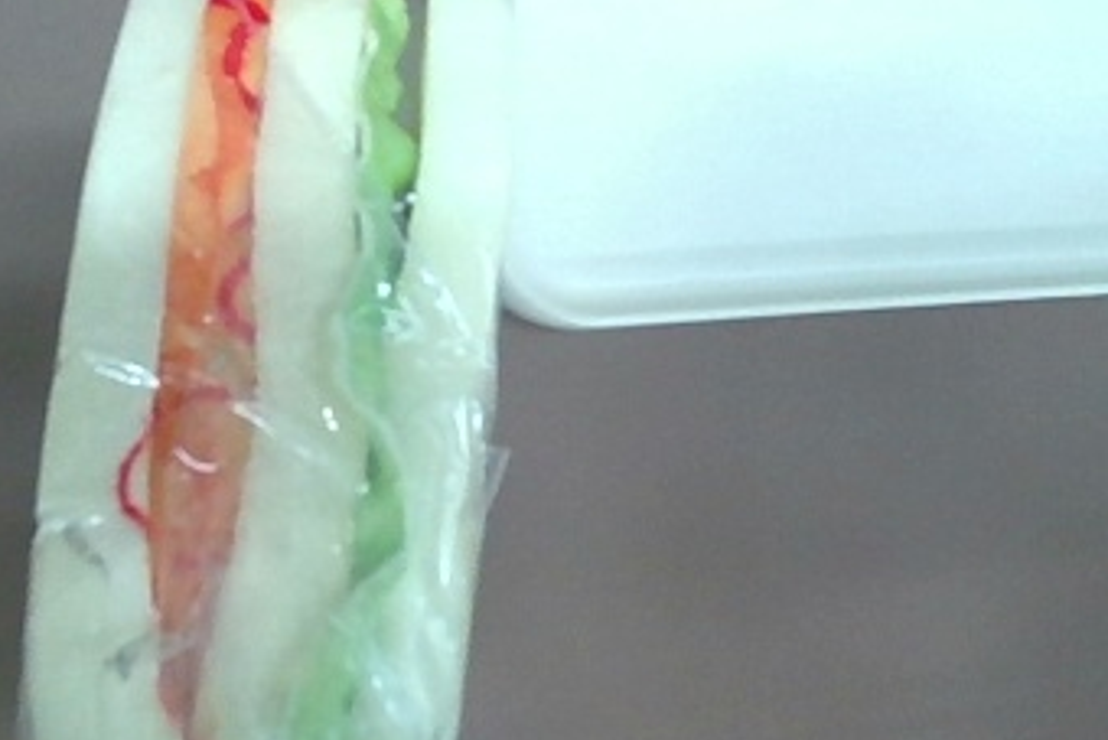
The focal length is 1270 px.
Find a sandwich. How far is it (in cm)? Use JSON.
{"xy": [262, 484], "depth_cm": 10.7}
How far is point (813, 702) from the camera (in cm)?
37.7
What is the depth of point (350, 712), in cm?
10.3
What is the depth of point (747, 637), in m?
0.372
